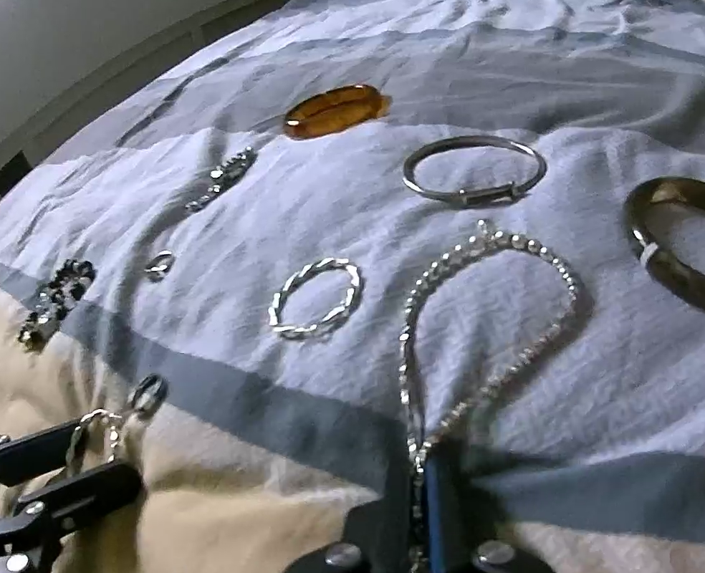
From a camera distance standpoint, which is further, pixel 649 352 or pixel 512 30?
pixel 512 30

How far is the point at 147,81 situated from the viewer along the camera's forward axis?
129.9 cm

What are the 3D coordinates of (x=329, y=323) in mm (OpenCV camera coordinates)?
(-8, 13, 158)

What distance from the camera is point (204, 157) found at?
31.9 centimetres

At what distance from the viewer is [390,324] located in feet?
0.487

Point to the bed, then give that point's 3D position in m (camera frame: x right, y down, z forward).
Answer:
[676, 372], at (0.096, 0.023, 0.103)

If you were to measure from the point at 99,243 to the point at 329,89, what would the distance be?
0.728 ft

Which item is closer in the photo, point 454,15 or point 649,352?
point 649,352

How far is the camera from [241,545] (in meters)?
0.106

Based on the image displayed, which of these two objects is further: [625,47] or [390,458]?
[625,47]

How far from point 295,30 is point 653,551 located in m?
0.804

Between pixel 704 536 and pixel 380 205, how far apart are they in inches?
7.03

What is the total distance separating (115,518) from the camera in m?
0.125

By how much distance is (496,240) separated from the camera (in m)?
0.163

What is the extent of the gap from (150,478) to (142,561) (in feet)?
0.100

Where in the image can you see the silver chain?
(483, 308)

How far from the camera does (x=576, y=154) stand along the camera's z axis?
194mm

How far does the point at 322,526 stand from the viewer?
10.4 centimetres

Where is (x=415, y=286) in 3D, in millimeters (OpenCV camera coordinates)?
(22, 0, 157)
